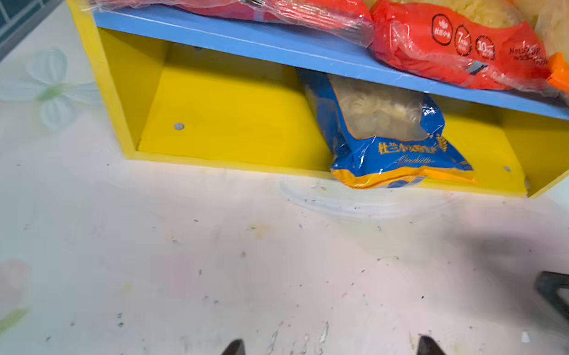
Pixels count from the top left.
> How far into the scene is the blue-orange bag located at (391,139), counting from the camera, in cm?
Its depth is about 29.2 cm.
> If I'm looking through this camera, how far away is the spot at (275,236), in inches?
It's roughly 12.0 in from the lens.
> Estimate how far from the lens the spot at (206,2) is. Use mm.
The camera is 190 mm from the spot at (206,2).
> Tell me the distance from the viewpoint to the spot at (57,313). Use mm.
Approximately 251 mm.
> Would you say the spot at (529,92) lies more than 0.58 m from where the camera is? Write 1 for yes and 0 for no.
0
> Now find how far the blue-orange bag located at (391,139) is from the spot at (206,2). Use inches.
The distance is about 7.6 in.
